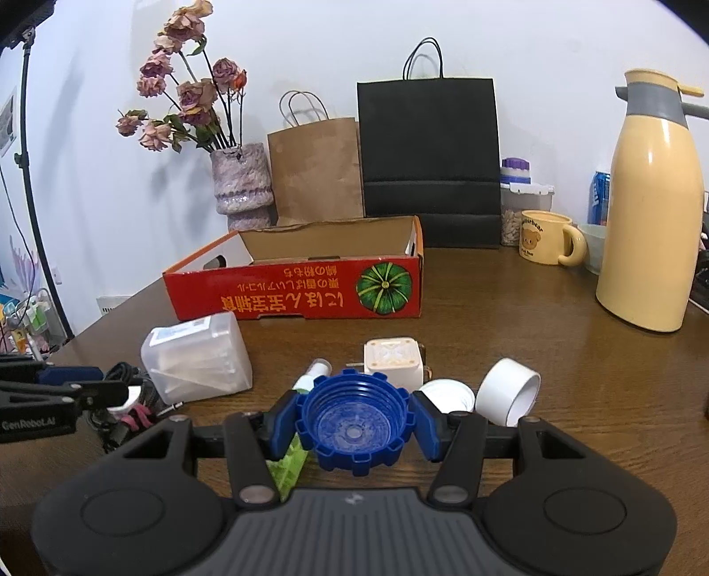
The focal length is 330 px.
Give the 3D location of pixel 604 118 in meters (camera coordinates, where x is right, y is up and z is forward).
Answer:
(0.550, 0.446, 0.466)

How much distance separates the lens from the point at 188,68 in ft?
1.874

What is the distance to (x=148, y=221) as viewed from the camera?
0.857 meters

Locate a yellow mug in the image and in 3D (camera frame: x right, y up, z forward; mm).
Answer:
(547, 244), at (315, 124, 466)

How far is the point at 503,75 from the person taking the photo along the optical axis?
0.496 m

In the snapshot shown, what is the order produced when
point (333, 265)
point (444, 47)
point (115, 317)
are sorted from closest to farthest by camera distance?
point (333, 265) → point (115, 317) → point (444, 47)

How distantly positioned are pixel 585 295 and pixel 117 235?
51.30 inches

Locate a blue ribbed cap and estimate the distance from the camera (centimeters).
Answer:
(352, 426), 13.1 centimeters

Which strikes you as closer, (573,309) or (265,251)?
(573,309)

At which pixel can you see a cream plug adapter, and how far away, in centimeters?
[392,363], 23.6 centimeters

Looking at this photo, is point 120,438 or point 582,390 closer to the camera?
point 120,438

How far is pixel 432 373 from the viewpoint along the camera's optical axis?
10.72 inches

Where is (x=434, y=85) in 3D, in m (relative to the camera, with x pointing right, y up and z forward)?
(0.140, 0.416, 0.465)

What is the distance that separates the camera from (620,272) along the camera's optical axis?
0.970 feet

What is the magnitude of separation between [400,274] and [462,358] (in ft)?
0.353

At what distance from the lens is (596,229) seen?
45.7 cm

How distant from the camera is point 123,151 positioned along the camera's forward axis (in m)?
0.752

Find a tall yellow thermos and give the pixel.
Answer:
[652,213]

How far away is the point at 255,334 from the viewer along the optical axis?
1.174 feet

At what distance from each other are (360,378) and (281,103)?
73.4cm

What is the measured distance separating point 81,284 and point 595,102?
1886mm

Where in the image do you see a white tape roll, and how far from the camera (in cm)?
(508, 392), 18.6 cm

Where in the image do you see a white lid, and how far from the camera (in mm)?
(446, 395), 222 mm
